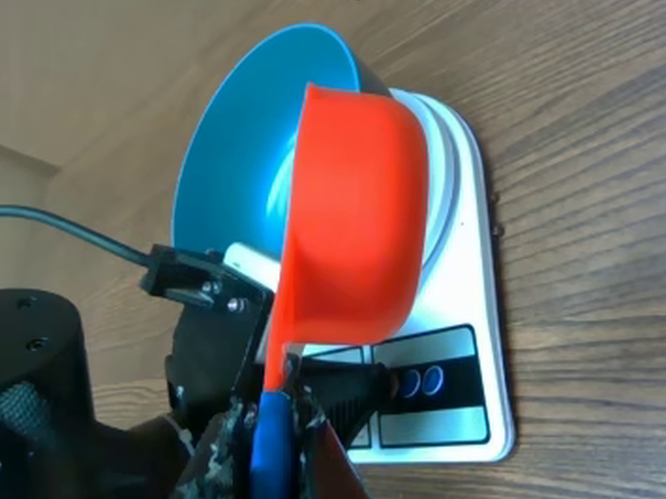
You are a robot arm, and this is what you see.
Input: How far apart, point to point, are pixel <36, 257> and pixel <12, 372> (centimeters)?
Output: 86.7cm.
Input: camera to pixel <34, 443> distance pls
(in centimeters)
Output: 17.7cm.
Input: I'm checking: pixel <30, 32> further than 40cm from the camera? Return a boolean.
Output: True
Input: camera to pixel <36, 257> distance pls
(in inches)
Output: 37.2in.
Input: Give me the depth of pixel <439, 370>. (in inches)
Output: 12.3in.
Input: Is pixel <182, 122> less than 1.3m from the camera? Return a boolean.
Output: True
